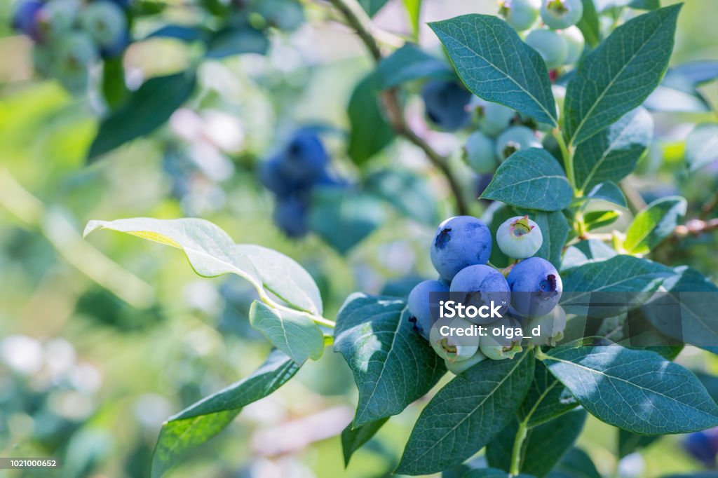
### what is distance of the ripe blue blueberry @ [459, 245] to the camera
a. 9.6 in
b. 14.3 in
a

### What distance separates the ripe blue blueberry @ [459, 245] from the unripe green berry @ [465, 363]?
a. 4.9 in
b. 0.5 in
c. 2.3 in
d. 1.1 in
d

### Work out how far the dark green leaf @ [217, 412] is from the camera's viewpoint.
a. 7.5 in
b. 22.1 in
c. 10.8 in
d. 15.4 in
c

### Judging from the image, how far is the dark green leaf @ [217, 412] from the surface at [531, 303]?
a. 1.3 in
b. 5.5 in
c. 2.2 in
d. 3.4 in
d

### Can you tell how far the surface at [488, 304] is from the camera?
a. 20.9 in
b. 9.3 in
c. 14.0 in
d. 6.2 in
b

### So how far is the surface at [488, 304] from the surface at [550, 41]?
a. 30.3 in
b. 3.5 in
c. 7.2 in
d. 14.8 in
b

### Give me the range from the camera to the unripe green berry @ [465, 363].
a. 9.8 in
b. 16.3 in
a

